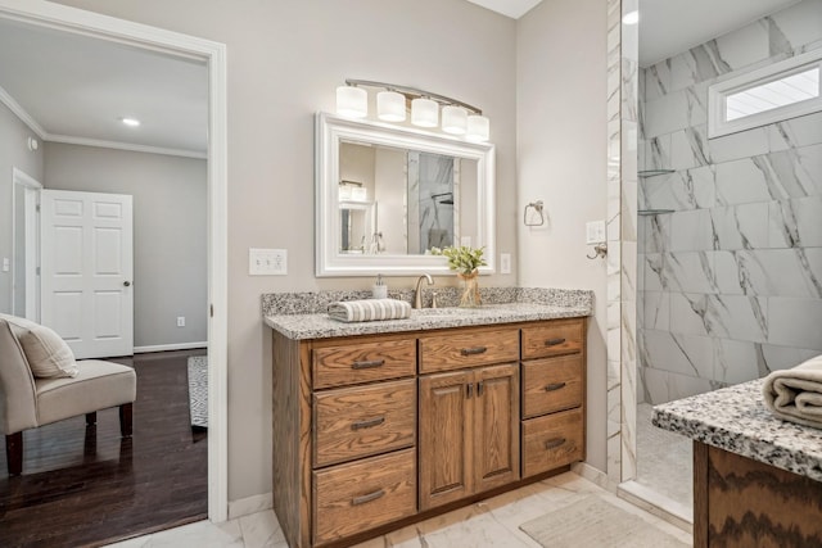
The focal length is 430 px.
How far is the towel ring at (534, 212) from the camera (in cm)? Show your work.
Edges: (536, 200), (536, 227)
Real span ≈ 16.0 cm
Apparent span = 227 - 200 = 27 px
Distance from the camera = focal length * real span / apparent span = 430 * 16.0 / 27 = 254.8 cm
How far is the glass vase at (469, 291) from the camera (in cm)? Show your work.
Edges: (469, 272), (471, 308)
Real span ≈ 20.4 cm
Apparent span = sqrt((471 - 469)^2 + (308 - 272)^2) = 36 px
Distance from the camera = focal length * real span / apparent span = 430 * 20.4 / 36 = 243.7 cm
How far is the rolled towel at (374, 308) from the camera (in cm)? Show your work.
Edges: (328, 313), (411, 307)
Real span ≈ 35.6 cm
Apparent span = sqrt((411 - 328)^2 + (313 - 307)^2) = 83 px
Distance from the camera = focal length * real span / apparent span = 430 * 35.6 / 83 = 184.4 cm
